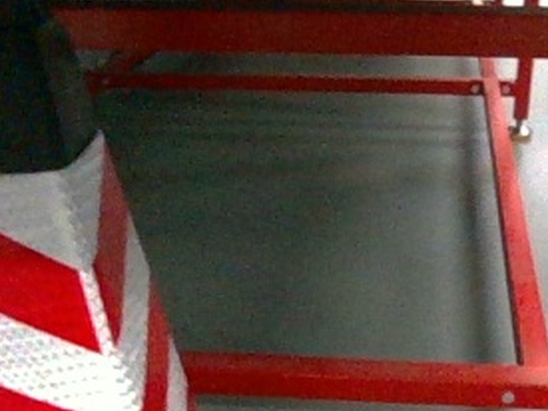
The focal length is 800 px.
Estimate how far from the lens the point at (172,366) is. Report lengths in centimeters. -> 72.7 centimeters.
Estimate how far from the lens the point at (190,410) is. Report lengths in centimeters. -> 75.6 centimeters.
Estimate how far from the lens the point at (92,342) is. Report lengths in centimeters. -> 60.0 centimeters.
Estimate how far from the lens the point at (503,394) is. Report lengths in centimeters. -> 90.6 centimeters.
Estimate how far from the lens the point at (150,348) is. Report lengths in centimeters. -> 68.1 centimeters.
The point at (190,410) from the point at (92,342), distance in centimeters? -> 18.9 centimeters.
